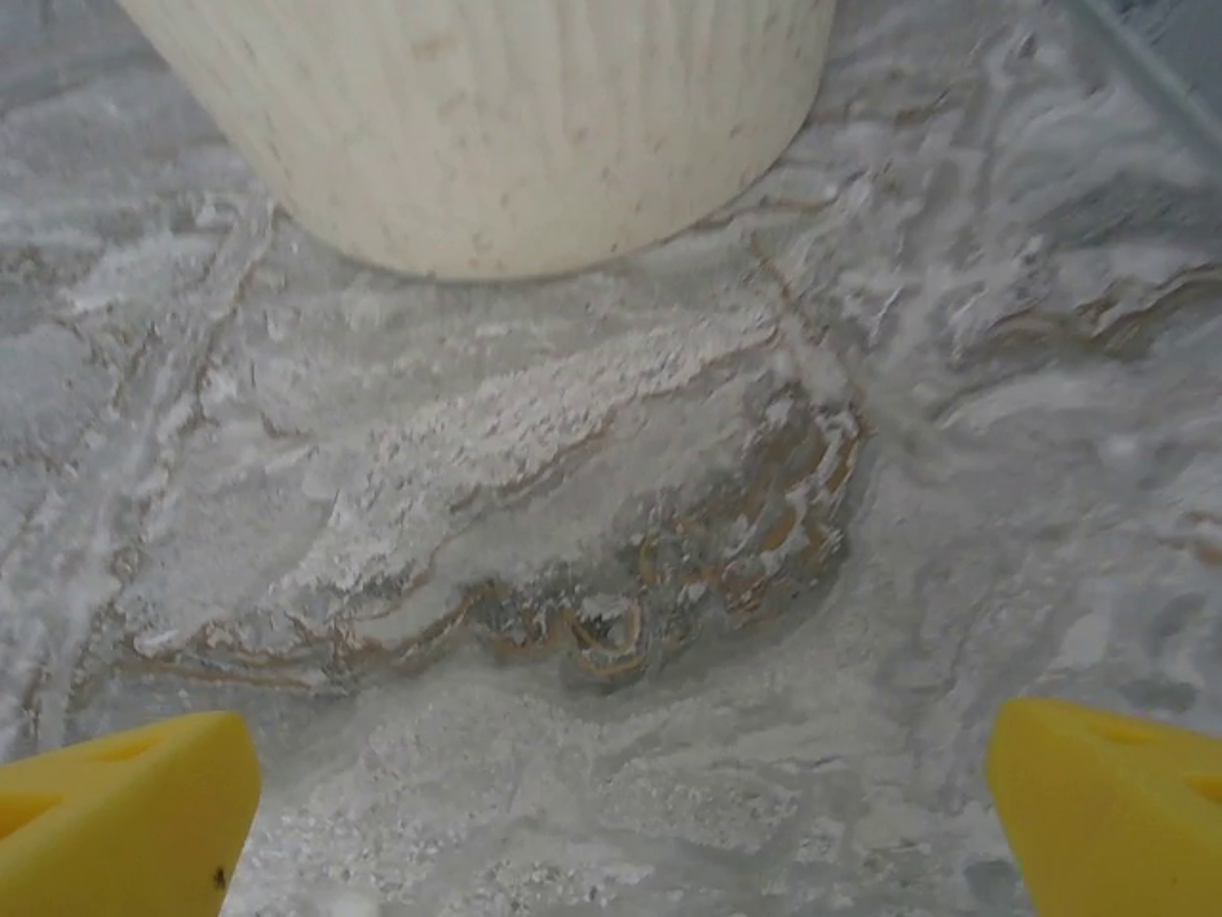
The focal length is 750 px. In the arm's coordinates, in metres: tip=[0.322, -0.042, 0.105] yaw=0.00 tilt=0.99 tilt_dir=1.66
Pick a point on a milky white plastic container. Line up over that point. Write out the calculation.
Milky white plastic container: at (443, 138)
Spot straight below the gripper: (669, 810)
Gap right in the picture ≈ -0.043 m
Gap up in the picture ≈ 0.145 m
Picture right, in the arm's axes = (cos(yaw), sin(yaw)) = (cos(0.00), sin(0.00)) = (1.000, 0.000)
Picture up, in the arm's axes = (-sin(yaw), cos(yaw)) = (0.000, 1.000)
Move = gap right × picture right + gap up × picture up = -0.043 × (1.000, 0.000) + 0.145 × (0.000, 1.000) = (-0.043, 0.145) m
New position = tip + move = (0.322, -0.042) + (-0.043, 0.145) = (0.279, 0.103) m
Distance to move = √((-0.043)² + 0.145²) = 0.151 m
Lined up before the move (within 0.02 m)? 0.151 ≥ 0.02, so no
